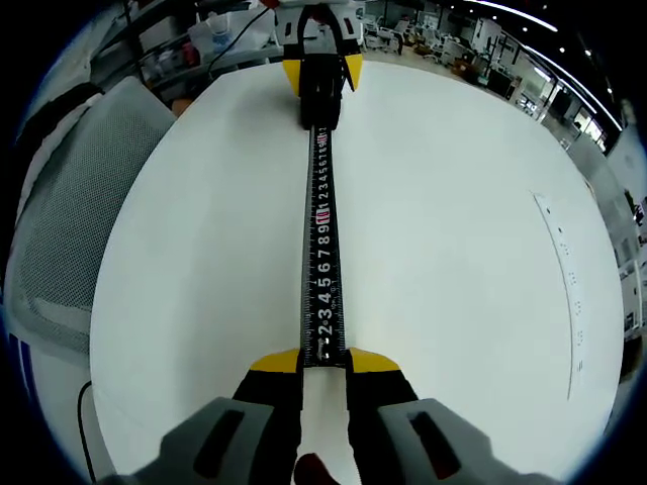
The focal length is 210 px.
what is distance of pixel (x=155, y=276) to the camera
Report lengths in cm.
14.8
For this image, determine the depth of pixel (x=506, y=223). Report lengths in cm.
17.6
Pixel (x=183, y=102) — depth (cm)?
75.1
